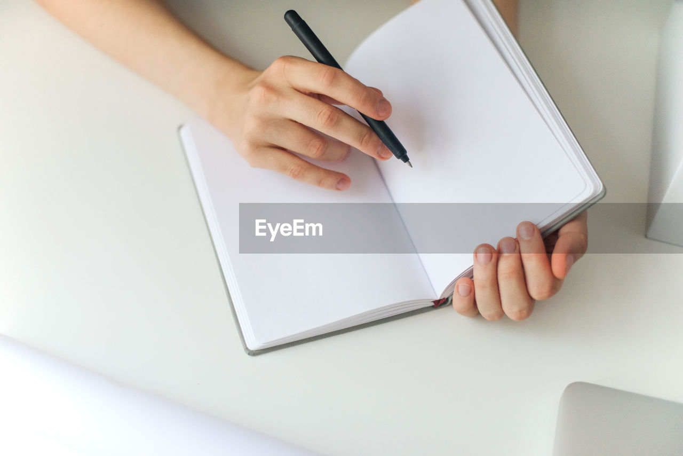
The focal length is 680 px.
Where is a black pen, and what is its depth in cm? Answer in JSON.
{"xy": [331, 61], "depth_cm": 47.5}
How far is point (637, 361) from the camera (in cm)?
44.3
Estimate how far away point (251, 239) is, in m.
0.489
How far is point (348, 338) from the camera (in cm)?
46.4
